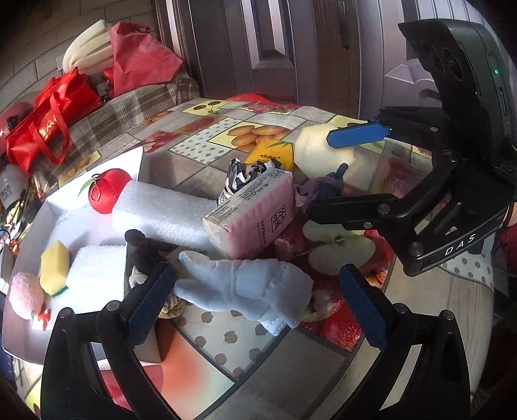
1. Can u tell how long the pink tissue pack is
About 0.075 meters.
